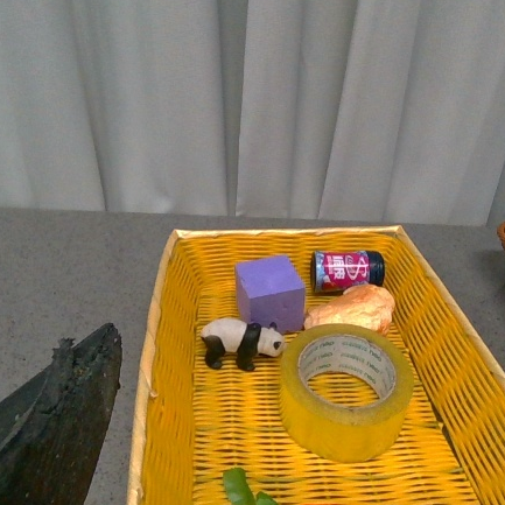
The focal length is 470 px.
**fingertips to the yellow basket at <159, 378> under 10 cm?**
no

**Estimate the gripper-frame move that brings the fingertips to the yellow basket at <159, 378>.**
left: 9.5 cm, down: 19.9 cm, forward: 19.0 cm

